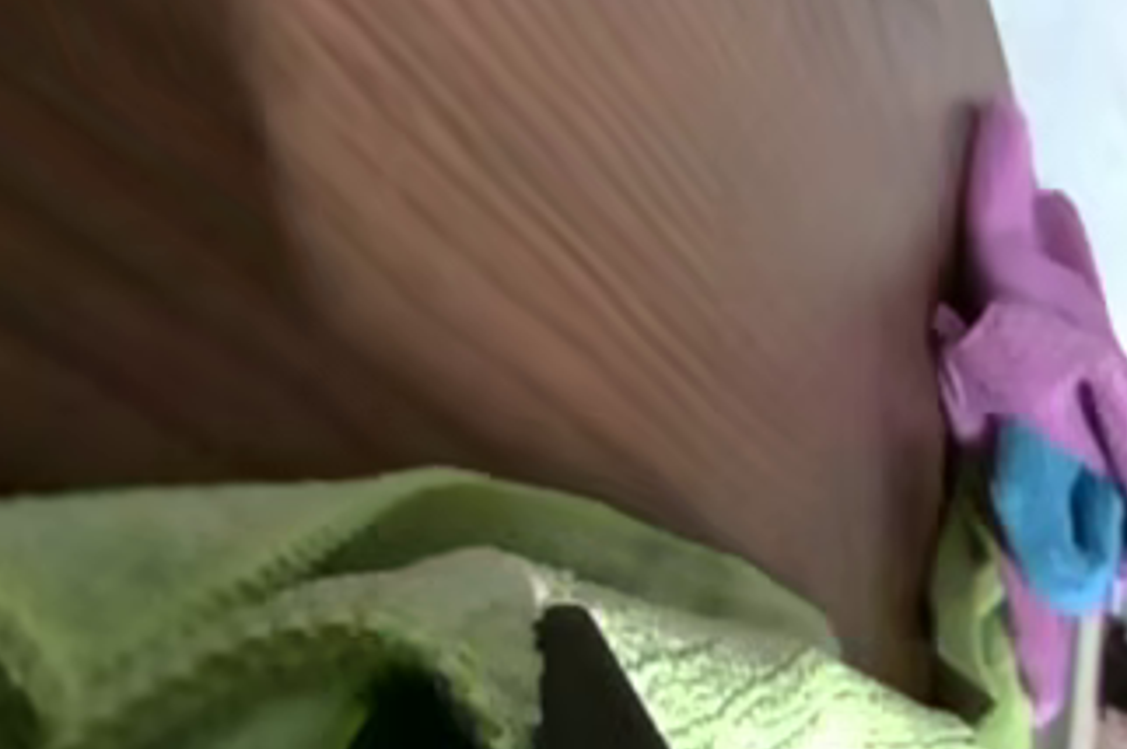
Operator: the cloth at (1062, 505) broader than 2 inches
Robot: Yes
